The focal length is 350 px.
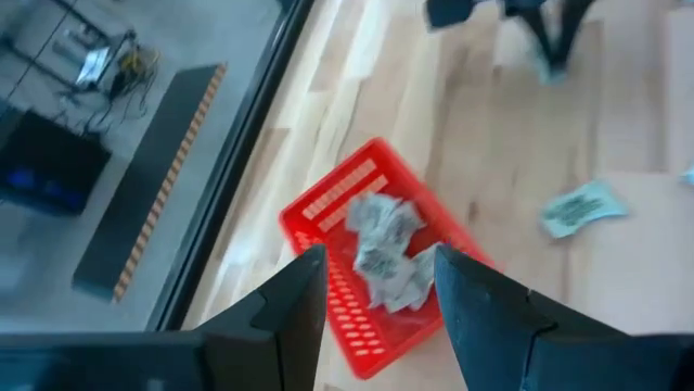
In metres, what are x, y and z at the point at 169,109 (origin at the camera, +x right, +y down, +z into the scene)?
(-1.160, -0.575, 2.243)

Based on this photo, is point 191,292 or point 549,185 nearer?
point 549,185

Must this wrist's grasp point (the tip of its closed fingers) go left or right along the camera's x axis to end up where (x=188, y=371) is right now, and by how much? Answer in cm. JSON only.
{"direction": "left", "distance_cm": 2.7}

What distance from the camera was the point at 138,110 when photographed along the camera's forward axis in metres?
2.416

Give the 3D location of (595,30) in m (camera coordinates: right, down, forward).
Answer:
(0.220, -0.150, 0.311)

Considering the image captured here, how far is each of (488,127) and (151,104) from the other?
2588 millimetres

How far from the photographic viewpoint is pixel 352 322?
0.267 meters

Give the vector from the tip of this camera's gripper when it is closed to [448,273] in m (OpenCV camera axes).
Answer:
(0.016, 0.001, -0.016)

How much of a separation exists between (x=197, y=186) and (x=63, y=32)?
226.6 cm

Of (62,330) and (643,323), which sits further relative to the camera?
(62,330)

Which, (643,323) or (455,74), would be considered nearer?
(643,323)

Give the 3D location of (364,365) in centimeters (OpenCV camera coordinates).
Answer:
(1.0, 11.0, 23.1)

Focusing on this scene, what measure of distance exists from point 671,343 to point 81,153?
2766mm

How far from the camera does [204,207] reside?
1.340 feet

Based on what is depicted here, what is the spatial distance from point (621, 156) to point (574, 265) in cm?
9.2

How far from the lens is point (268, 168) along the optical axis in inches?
16.36

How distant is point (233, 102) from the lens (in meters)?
2.002

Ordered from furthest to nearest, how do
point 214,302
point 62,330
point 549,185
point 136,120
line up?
point 136,120, point 62,330, point 214,302, point 549,185

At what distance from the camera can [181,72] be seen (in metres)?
2.368

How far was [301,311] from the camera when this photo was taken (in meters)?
0.072

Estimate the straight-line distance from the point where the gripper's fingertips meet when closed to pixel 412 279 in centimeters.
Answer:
17.3

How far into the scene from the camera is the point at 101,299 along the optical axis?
180.0cm

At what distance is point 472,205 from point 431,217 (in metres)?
0.043

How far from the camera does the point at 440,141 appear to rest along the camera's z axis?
33.3cm

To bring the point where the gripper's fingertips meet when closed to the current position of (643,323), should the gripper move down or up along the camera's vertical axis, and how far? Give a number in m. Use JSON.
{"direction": "down", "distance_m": 0.059}

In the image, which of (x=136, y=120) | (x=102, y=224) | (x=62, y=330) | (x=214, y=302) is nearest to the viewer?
(x=214, y=302)

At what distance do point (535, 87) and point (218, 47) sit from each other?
2.447 metres
